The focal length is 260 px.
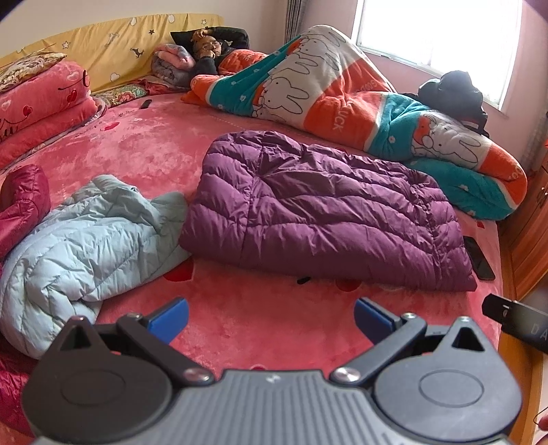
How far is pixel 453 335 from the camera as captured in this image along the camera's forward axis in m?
0.069

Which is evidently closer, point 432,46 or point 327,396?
point 327,396

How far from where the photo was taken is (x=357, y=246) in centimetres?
32.6

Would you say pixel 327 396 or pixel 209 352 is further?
pixel 209 352

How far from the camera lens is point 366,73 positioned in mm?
805

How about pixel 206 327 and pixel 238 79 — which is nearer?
pixel 206 327

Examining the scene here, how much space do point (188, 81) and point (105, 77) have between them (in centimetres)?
51.4

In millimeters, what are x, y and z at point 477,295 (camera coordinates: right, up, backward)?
(365, -99, -343)

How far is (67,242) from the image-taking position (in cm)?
24.2

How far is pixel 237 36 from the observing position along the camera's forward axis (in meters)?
1.145

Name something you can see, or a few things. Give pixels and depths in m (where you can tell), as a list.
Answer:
- rabbit-print quilt [343,99]: 0.701 m
- black phone [480,257]: 0.409 m
- person [209,51]: 1.042 m
- pink bed [267,322]: 0.304 m
- dark red jacket [21,202]

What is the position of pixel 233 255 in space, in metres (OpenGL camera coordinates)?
(-0.052, -0.020, -0.333)

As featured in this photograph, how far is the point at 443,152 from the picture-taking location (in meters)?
0.572

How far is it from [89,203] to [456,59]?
7.204ft

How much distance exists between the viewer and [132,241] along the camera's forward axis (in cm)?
31.7

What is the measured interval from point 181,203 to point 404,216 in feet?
1.243

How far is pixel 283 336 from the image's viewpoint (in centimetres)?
29.2

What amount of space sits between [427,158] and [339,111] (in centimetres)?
29.7
